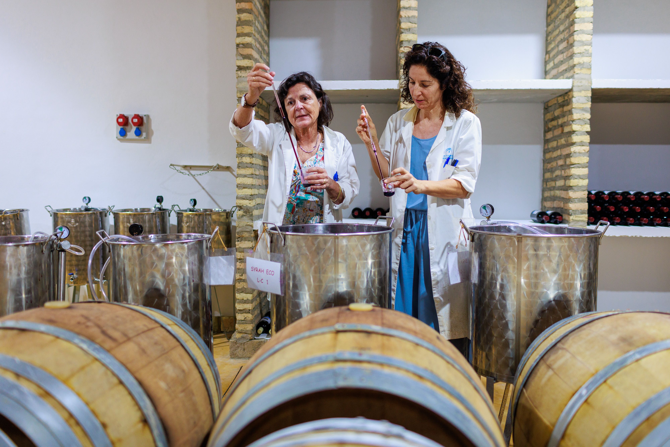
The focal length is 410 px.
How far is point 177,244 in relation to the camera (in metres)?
1.22

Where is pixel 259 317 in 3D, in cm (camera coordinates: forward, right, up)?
(318, -60, -74)

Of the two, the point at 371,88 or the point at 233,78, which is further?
the point at 233,78

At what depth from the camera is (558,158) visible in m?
3.17

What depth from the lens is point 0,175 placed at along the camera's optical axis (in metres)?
3.83

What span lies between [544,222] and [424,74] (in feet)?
5.91

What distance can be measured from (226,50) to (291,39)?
584 millimetres

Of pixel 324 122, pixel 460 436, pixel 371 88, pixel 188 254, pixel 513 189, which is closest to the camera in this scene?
pixel 460 436

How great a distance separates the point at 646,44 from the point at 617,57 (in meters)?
0.26

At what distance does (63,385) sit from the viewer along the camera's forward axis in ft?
2.22

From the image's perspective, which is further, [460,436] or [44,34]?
[44,34]

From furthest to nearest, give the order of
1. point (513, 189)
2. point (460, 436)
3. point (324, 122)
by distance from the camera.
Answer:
point (513, 189) > point (324, 122) > point (460, 436)

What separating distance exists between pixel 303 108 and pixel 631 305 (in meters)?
3.30

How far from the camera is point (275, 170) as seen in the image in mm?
2242

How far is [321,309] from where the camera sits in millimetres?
1047

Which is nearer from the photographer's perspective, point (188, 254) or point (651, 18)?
point (188, 254)

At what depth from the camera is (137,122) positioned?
365 centimetres

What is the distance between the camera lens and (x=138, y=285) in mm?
1220

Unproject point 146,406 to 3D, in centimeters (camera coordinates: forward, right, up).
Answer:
(74, -34, -33)

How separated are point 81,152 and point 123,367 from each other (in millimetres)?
3730

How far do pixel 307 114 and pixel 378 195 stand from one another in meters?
1.59

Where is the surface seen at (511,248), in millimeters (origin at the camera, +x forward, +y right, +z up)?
(1192, 520, -72)

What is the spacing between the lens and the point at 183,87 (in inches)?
144
